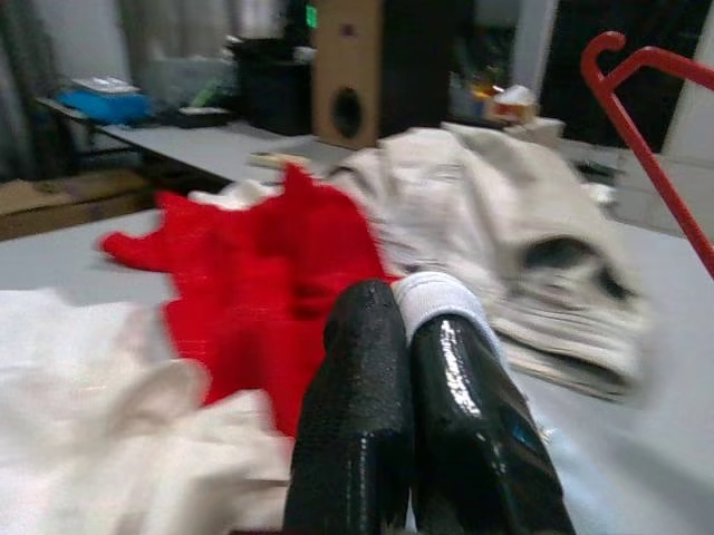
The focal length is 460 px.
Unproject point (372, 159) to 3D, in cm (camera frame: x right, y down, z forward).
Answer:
(1.2, -12.4, 50.7)

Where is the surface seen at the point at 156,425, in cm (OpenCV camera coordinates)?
(-10.5, 7.9, 23.2)

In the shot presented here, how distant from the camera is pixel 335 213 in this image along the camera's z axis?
0.402 m

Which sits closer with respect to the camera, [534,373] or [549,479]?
[549,479]

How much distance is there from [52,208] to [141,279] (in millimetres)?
817

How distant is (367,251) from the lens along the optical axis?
396 millimetres

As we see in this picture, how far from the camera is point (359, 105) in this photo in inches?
37.33

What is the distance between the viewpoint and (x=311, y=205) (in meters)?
0.405

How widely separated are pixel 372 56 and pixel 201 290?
0.668 metres

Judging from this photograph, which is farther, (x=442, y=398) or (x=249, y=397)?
(x=249, y=397)

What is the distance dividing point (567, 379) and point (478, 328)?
11.53 inches

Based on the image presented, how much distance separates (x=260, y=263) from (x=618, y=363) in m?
0.285

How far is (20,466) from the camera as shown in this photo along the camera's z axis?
212 millimetres

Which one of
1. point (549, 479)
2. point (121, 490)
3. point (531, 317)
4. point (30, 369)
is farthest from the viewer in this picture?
point (531, 317)

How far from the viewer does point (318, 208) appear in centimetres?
40.4

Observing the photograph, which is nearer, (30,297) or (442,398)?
(442,398)

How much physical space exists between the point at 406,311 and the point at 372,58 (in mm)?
910

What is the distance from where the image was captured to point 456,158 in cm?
49.7

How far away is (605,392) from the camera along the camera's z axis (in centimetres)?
32.0

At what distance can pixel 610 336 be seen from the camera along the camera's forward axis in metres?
0.326

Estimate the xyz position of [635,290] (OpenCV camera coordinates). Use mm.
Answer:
(226, 16, 373)

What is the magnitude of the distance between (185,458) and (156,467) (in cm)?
1.3

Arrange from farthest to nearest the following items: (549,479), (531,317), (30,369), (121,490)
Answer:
(531,317) → (30,369) → (121,490) → (549,479)
